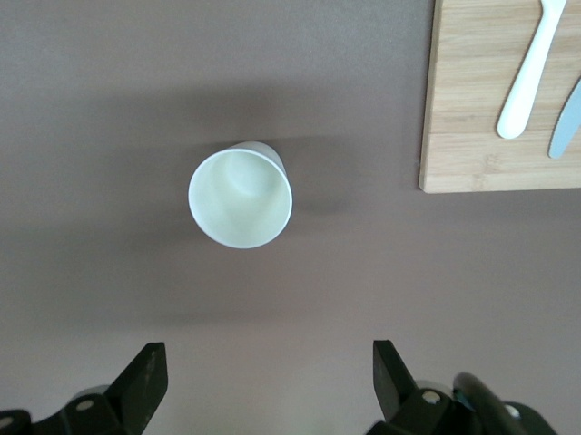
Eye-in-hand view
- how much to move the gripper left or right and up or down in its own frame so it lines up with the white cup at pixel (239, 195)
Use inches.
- left by 1.4 inches and up by 2.5 inches
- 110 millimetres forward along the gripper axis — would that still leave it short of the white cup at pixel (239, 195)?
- yes
